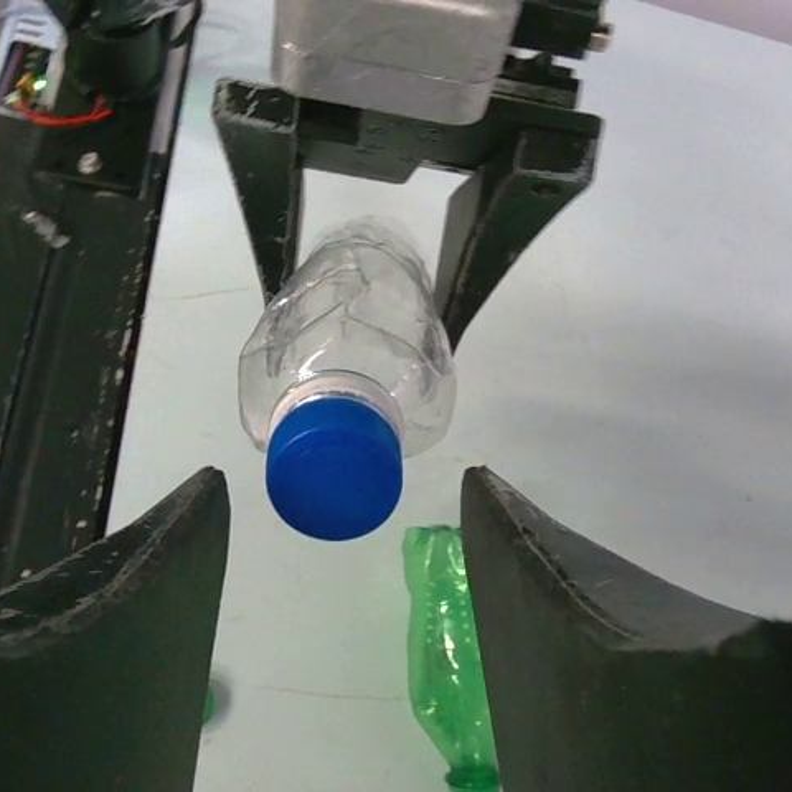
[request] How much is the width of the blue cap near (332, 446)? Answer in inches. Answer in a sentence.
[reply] To grasp the blue cap near (332, 446), the gripper must open about 1.1 inches.
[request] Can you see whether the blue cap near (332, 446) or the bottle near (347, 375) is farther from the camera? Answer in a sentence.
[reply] Between the blue cap near (332, 446) and the bottle near (347, 375), the object deeper in the scene is the bottle.
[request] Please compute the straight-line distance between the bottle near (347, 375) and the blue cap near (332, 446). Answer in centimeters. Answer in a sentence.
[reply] The segment joining the bottle near (347, 375) and the blue cap near (332, 446) has a length of 3.0 centimeters.
